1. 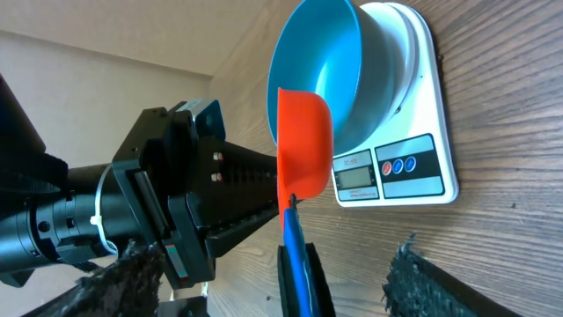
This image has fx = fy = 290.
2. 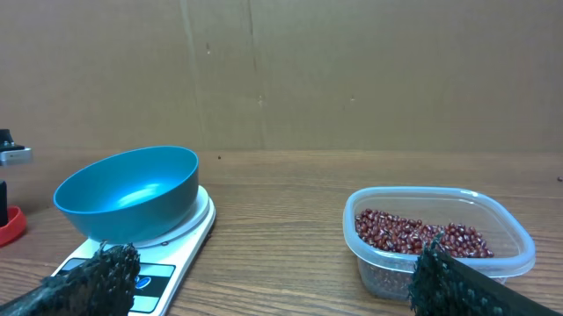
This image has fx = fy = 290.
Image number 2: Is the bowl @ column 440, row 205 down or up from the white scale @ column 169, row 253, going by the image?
up
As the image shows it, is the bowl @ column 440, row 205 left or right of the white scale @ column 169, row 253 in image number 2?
right
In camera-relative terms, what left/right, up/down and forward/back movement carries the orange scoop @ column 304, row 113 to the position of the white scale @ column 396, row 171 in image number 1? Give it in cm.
right 10.6, down 3.6 and forward 14.8
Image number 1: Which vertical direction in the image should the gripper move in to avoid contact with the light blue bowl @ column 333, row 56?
down
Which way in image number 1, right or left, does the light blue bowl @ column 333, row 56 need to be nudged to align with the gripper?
left
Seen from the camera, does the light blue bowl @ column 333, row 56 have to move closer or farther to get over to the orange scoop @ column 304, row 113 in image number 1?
closer
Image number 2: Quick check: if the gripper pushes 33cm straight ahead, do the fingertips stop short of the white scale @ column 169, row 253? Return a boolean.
False
